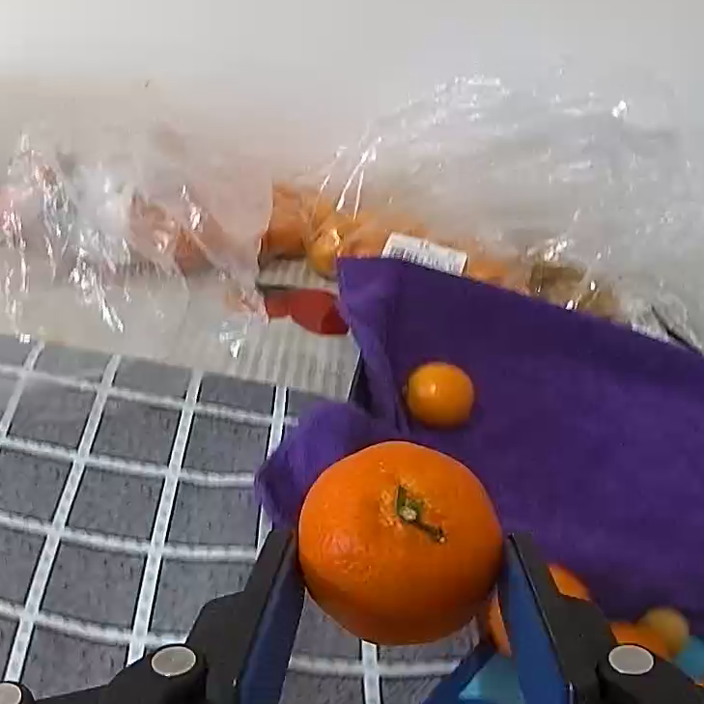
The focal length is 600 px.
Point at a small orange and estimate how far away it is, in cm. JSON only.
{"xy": [396, 529], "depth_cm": 10.4}
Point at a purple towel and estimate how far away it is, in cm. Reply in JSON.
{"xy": [621, 447], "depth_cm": 32.8}
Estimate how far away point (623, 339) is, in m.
0.38
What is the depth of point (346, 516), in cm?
10.6
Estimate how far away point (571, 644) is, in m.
0.08
